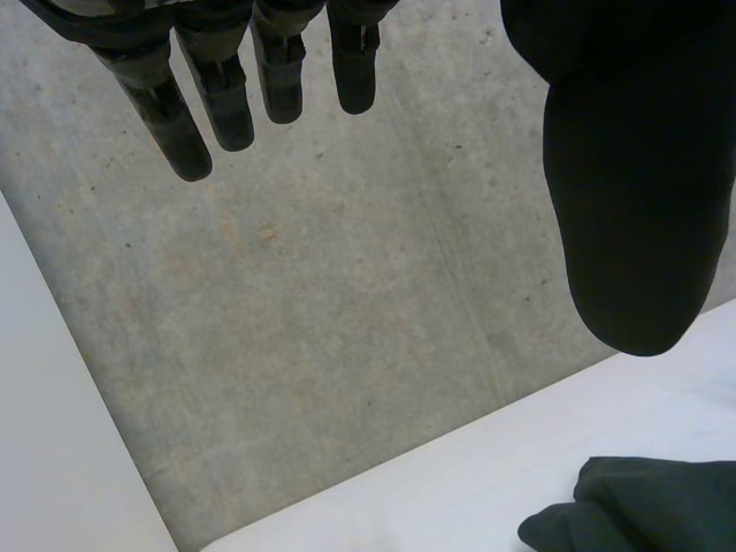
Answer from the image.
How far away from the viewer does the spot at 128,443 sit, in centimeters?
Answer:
67.6
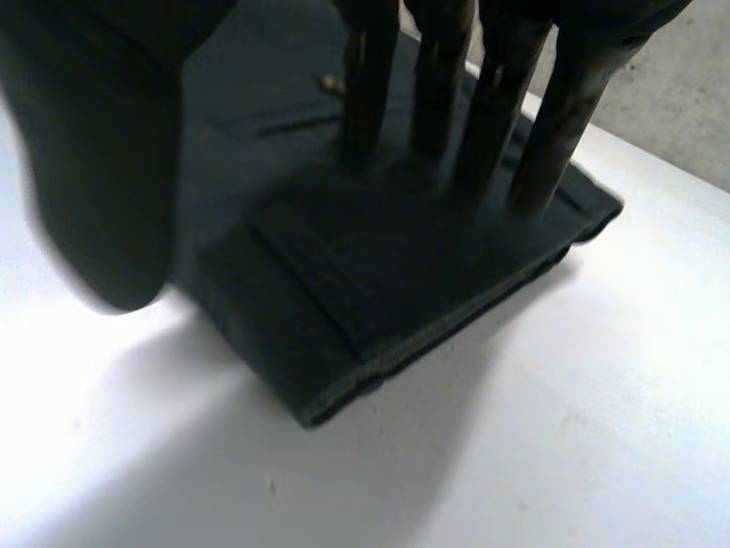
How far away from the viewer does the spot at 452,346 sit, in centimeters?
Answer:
31.0
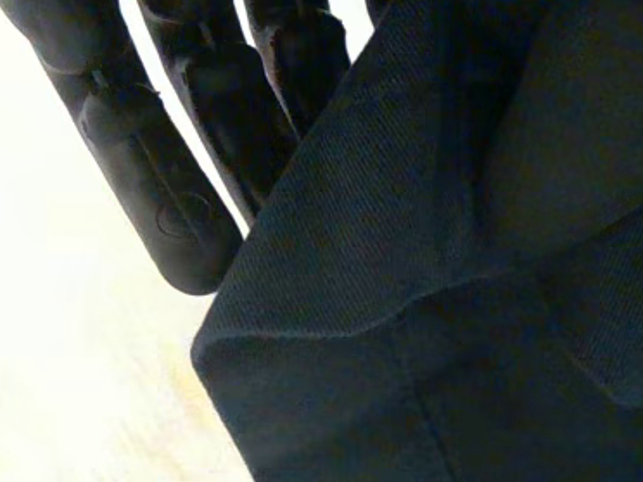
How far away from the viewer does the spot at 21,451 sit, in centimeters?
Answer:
62.1
